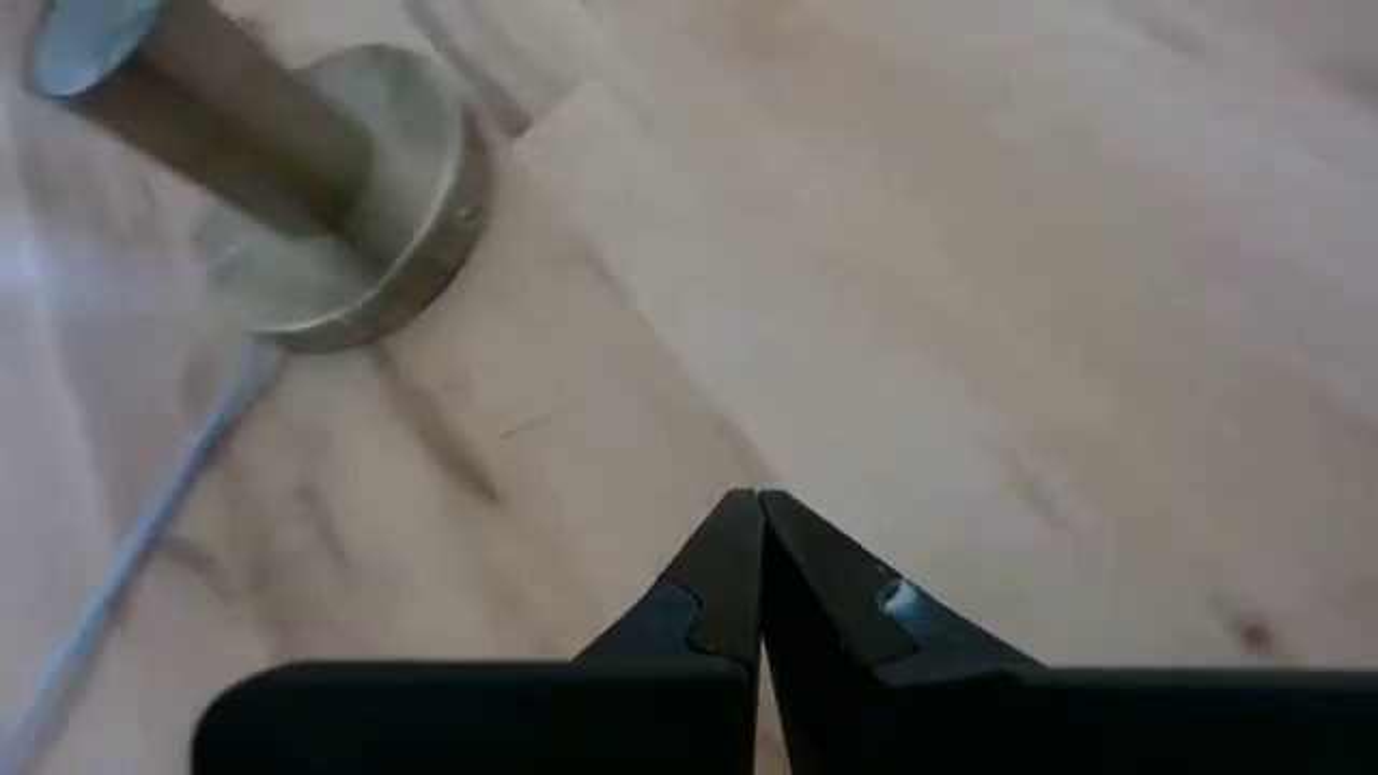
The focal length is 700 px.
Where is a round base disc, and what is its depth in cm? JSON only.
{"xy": [317, 291], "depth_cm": 19.6}
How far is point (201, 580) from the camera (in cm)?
19.4
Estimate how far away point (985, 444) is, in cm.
14.2
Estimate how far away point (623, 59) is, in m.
0.203
